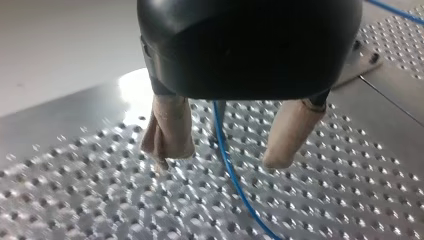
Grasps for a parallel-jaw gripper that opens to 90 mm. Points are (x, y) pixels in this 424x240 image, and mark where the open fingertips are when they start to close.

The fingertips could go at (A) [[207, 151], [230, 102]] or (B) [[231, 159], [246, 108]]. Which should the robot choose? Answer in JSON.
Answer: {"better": "A", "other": "misses"}

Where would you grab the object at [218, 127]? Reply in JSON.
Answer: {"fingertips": [[200, 126], [231, 122]]}

